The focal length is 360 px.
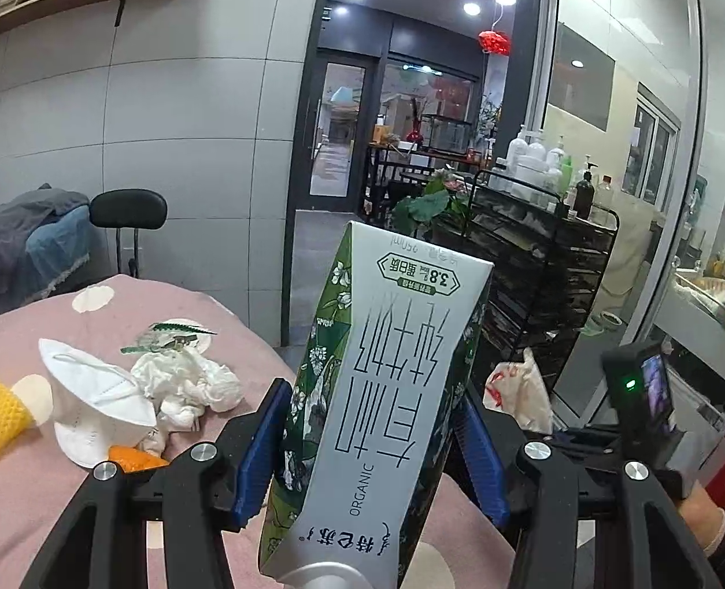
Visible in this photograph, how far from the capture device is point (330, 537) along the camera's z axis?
0.249 ft

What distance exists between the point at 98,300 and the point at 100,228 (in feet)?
3.050

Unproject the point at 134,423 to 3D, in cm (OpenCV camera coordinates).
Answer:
(-17.1, 9.6, 21.2)

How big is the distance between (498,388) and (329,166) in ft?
14.362

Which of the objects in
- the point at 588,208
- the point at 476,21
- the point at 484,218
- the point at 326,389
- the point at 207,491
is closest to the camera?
the point at 207,491

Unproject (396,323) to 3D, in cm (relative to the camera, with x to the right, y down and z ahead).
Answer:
(0.8, 0.7, 8.7)

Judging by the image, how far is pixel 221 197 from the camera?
119.2cm

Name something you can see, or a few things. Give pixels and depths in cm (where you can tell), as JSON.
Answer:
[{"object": "green-and-silver milk carton", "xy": [389, 380], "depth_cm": 8.5}, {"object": "orange", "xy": [134, 458], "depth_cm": 20.8}, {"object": "white face mask", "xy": [94, 403], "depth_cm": 19.7}, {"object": "pink dotted tablecloth", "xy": [25, 484]}, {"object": "black chair", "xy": [129, 210], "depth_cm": 96.7}, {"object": "black wire rack", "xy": [545, 276]}]

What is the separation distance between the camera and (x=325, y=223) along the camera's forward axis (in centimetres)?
403.7

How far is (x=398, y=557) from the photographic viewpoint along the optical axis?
77 millimetres

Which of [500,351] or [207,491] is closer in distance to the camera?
[207,491]

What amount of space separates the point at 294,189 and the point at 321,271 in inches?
58.31

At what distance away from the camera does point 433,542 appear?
18.8 centimetres

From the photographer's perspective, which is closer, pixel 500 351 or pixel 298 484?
pixel 298 484

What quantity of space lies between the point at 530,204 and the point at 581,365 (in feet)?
3.663

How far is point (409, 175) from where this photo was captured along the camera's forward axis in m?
4.190

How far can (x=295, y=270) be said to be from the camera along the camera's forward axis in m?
2.684

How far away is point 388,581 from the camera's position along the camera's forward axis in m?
0.074
